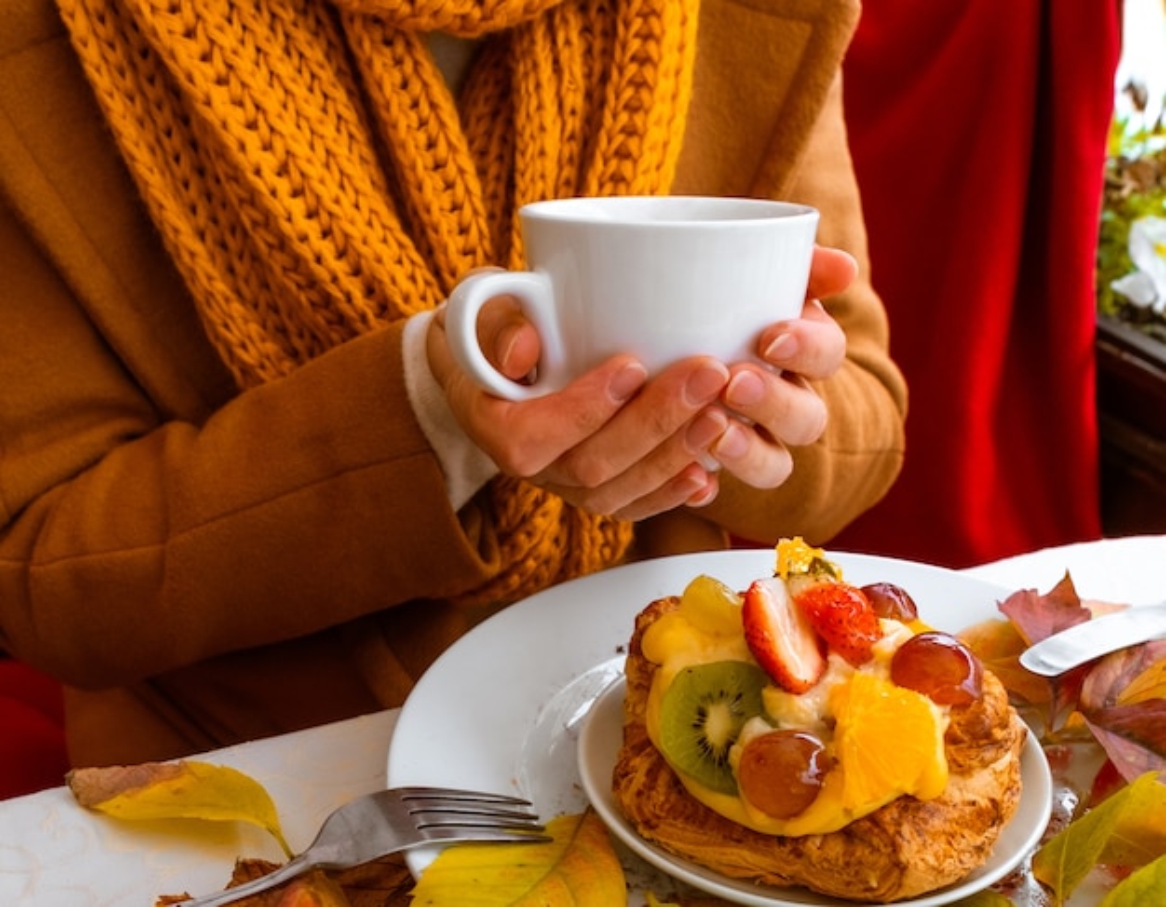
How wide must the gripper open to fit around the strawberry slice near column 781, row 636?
The strawberry slice near column 781, row 636: about 1.8 cm.
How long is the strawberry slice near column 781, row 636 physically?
3.3 cm end to end.
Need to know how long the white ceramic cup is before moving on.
10.6 cm, roughly.
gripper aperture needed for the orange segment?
3.0 cm or so.
